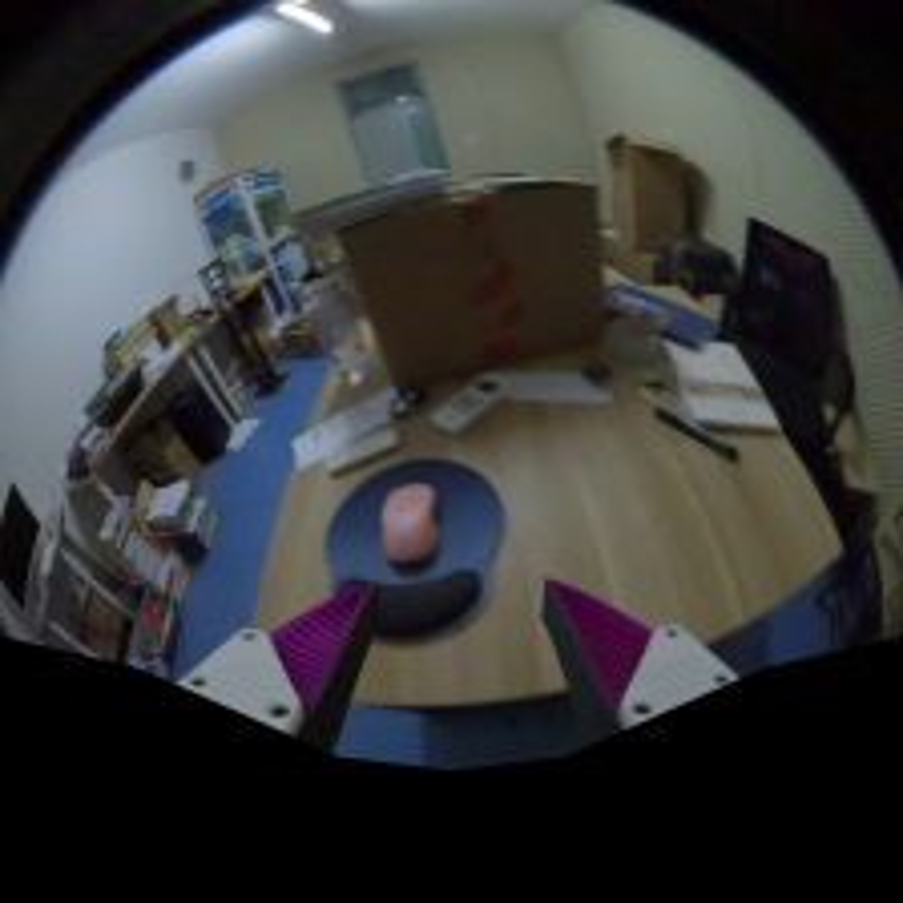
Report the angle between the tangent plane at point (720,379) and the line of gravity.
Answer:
89°
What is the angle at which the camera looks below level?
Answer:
44°
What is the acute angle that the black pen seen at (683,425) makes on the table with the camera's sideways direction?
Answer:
52°
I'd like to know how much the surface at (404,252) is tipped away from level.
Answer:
88°
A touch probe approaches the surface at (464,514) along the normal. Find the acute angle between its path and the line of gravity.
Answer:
1°
